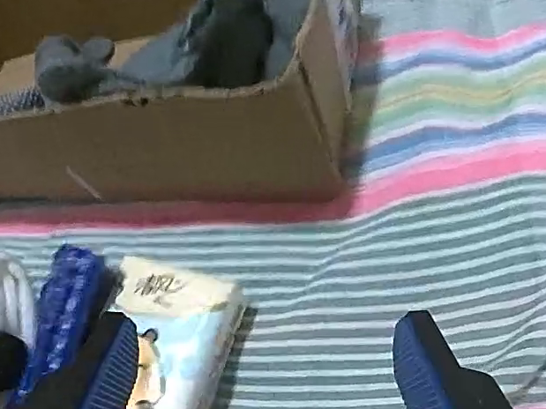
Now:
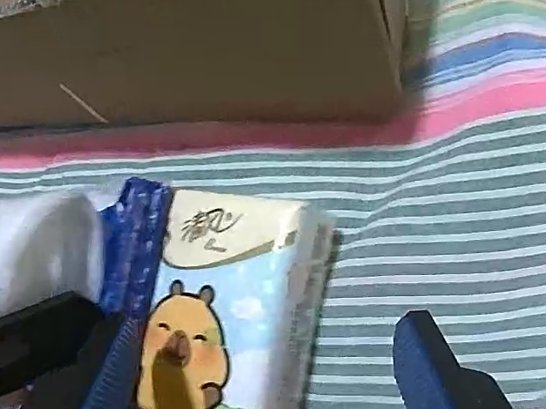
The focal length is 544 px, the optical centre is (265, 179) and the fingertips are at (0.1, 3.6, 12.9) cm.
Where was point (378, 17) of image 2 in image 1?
[314, 126]
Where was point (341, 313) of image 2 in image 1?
[292, 351]
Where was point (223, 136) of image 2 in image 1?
[200, 213]
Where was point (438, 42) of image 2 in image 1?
[372, 135]
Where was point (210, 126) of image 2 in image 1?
[190, 204]
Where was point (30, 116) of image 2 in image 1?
[36, 191]
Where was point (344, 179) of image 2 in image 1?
[292, 248]
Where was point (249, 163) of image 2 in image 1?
[218, 236]
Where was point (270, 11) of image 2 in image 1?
[232, 122]
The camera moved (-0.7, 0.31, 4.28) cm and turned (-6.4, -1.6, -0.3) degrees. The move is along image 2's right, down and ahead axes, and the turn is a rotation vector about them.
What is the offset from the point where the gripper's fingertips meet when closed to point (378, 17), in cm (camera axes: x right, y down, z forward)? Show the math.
In image 1: (314, 126)
Lens distortion: too large to triangulate
Estimated depth: about 12.6 cm
Right of the camera: about 2.7 cm
Down from the camera: about -3.9 cm
From the fingertips = (right, down, depth) - fingertips = (2.7, -3.9, 12.6) - (0.1, 3.6, 12.9) = (2.6, -7.5, -0.3) cm
Between the fingers? no
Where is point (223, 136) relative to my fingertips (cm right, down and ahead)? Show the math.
In image 1: (200, 213)
Lens distortion: small
With the camera's turn undone = (200, 213) rotated by (6.4, 1.6, 0.3) degrees = (215, 152)
Disparity in y = 152 - 136 = 16 px
Pixels from centre = 152 - 179 = -27 px
Depth = (focal length * move down - pixels from centre * move ahead) / disparity = (544 * 0.31 - (-27) * 4.28) / 16 = (168.64 - (-115.56)) / 16 = 284.2 / 16 = 17.8 cm
Right of the camera = (x - centre x) * depth / focal length = (223 - 265) * 17.8 / 544 = -1.4 cm
Down from the camera = (y - centre y) * depth / focal length = (136 - 179) * 17.8 / 544 = -1.4 cm
From the fingertips = (right, down, depth) - fingertips = (-1.4, -1.4, 17.8) - (0.1, 3.6, 12.9) = (-1.5, -5.0, 4.9) cm
Between the fingers? no
